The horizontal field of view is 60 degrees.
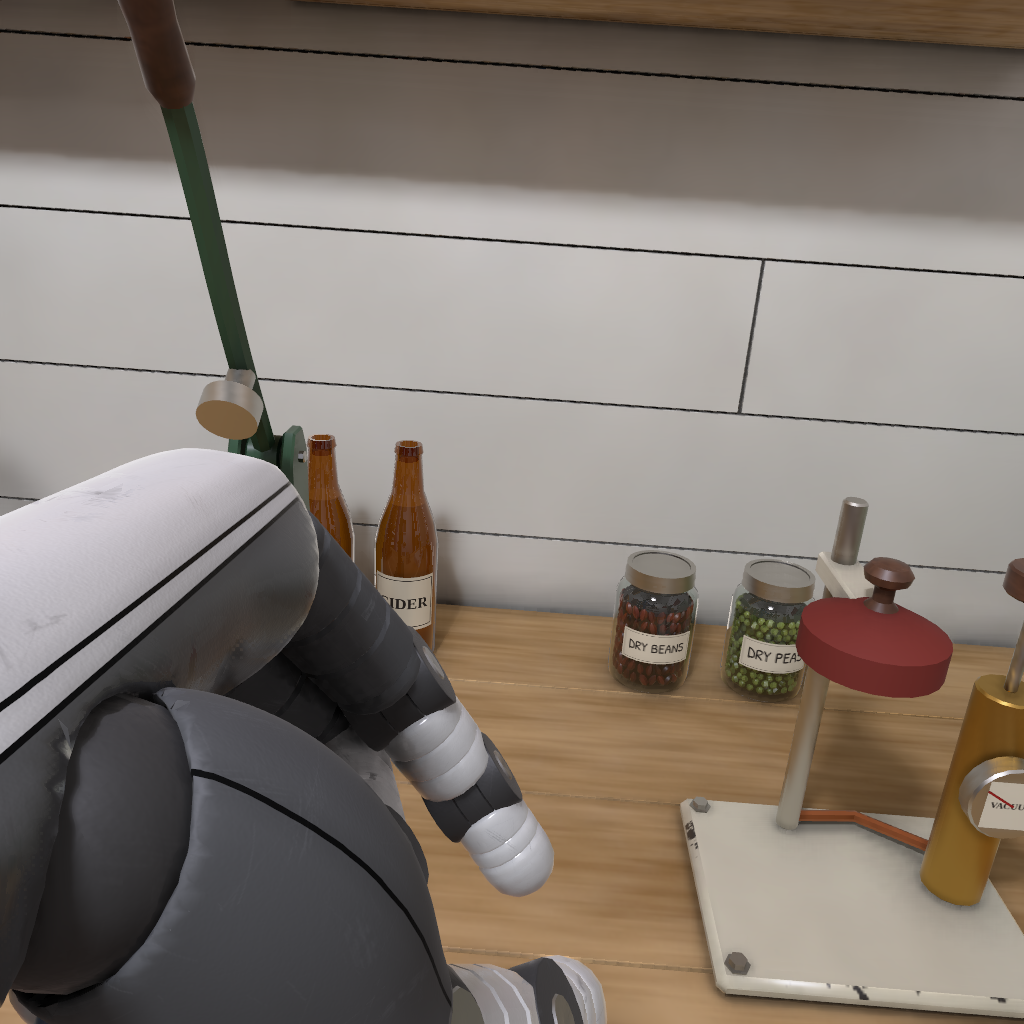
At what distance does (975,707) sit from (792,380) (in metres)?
0.42

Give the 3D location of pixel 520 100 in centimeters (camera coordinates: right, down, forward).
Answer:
(0.8, -37.6, 81.1)

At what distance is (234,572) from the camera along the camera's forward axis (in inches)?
5.20

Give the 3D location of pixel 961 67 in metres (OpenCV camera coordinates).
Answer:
(0.398, -0.394, 0.787)

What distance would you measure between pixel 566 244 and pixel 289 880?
820 millimetres

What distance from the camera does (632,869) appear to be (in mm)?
624

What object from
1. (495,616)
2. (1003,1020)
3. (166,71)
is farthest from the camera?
(495,616)

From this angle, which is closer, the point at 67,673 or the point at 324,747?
the point at 67,673

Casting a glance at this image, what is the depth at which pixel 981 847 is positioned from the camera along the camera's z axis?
574 mm

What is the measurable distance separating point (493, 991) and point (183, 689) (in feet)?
0.28

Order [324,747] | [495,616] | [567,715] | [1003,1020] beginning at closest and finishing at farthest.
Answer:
[324,747] → [1003,1020] → [567,715] → [495,616]

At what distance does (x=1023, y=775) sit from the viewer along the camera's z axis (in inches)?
21.01

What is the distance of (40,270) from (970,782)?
919 millimetres

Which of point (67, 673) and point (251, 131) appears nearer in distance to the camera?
point (67, 673)

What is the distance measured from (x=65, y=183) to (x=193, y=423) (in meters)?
0.26

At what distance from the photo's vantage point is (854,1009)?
1.733ft

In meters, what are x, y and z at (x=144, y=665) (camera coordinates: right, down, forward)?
(-0.044, 0.018, 0.106)

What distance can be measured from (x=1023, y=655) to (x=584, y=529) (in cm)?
48.3

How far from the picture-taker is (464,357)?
0.90 metres

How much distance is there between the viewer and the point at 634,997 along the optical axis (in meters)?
0.53

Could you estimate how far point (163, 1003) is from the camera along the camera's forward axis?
0.308 ft

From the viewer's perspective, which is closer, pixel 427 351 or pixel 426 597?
pixel 426 597

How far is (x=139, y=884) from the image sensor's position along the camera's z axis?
91 mm
